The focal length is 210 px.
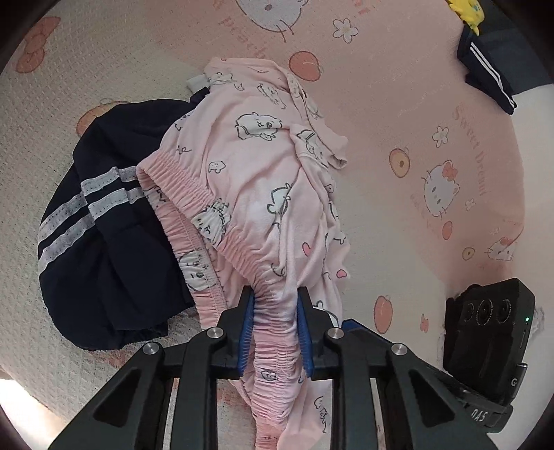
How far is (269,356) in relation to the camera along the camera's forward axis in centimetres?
10.2

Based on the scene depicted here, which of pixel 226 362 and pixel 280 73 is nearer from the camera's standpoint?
pixel 226 362

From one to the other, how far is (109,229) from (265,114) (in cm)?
13.9

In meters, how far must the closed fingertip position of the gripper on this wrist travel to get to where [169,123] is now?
0.144

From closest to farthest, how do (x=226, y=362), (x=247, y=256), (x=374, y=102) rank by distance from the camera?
(x=226, y=362) → (x=247, y=256) → (x=374, y=102)

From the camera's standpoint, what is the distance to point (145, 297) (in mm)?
106

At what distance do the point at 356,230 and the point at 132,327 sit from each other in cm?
28.0

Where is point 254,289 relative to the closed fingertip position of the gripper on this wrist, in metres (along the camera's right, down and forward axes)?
(-0.011, -0.005, -0.021)

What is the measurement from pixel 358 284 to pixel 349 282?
0.018m

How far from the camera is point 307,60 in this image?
273 mm

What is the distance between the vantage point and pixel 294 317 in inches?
4.12

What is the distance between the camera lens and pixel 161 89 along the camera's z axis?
0.578 feet

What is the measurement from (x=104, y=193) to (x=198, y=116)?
0.082 meters

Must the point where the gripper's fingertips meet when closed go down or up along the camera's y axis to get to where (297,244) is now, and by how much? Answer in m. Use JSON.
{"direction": "up", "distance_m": 0.027}

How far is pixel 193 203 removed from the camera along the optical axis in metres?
0.111

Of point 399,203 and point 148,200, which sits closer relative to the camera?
point 148,200

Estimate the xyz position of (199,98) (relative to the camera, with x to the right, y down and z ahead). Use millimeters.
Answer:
(-71, -126, 163)

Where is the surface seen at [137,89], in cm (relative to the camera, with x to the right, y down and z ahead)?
(-15.3, -15.9, 15.9)

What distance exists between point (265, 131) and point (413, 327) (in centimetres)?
40.1

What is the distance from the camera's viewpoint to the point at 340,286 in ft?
0.493

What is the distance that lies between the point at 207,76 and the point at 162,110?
0.302 ft

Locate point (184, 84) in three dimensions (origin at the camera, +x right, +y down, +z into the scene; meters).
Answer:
(-0.107, -0.172, 0.189)

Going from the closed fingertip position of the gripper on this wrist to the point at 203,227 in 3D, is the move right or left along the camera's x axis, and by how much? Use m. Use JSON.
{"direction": "left", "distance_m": 0.038}

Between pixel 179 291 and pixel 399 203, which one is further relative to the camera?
pixel 399 203

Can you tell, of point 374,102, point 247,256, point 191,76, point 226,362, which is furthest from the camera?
point 374,102

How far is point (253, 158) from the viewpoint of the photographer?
0.129 meters

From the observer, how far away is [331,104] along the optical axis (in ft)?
0.993
